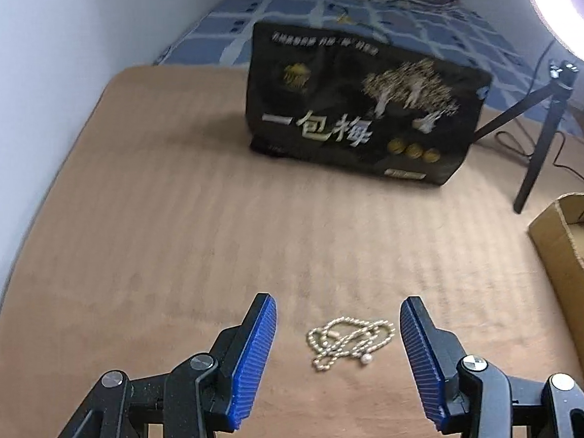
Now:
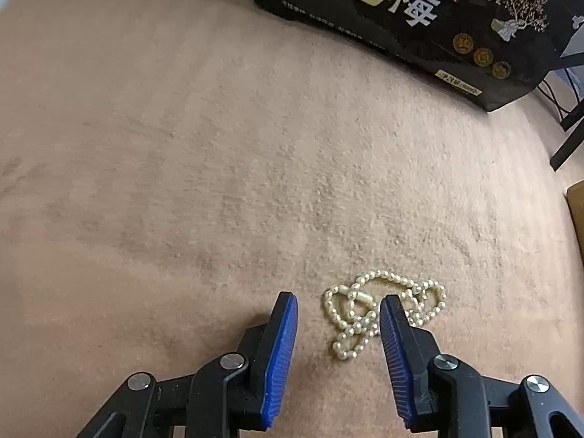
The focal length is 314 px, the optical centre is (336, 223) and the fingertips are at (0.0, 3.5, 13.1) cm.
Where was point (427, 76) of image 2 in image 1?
[380, 176]
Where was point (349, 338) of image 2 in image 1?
[324, 357]
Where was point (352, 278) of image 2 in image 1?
[324, 323]
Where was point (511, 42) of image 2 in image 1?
[433, 131]
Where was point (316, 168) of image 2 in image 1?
[298, 261]
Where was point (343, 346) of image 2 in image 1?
[320, 362]
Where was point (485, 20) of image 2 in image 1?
[407, 123]
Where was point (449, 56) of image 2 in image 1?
[390, 157]
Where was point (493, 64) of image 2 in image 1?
[424, 154]
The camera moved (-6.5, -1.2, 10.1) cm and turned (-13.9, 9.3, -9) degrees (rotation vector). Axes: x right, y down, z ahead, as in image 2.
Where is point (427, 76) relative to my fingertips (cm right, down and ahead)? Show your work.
Same point in image 1: (380, 176)
Lens distortion: too large to triangulate
Depth ≈ 23.4 cm
Right of the camera ≈ 7.7 cm
Down from the camera ≈ -12.3 cm
From the fingertips = (right, down, depth) - fingertips = (7.7, -12.3, 23.4) - (0.0, 3.5, 13.1) = (7.7, -15.8, 10.3) cm
If I closed now, would that point be between the fingertips? no
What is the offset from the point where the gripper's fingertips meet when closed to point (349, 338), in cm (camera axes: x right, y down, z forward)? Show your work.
Same point in image 1: (324, 357)
Lens distortion: small
With the camera's turn undone = (324, 357) rotated by (13.9, -9.3, 9) degrees = (260, 269)
Shift in x = 260 - 349 = -89 px
Pixels from centre = 260 - 336 = -76 px
Depth = (focal length × move right - pixels from centre × move ahead) / shift = (314 × (-6.5) - (-76) × 10.1) / (-89) = (-2041 - (-767.6)) / (-89) = -1273.4 / (-89) = 14.3 cm
Right of the camera ≈ 0.6 cm
Down from the camera ≈ 5.5 cm
From the fingertips = (right, down, depth) - fingertips = (0.6, 5.5, 14.3) - (0.0, 3.5, 13.1) = (0.6, 2.0, 1.2) cm
If I closed now, would that point be between the fingertips? no
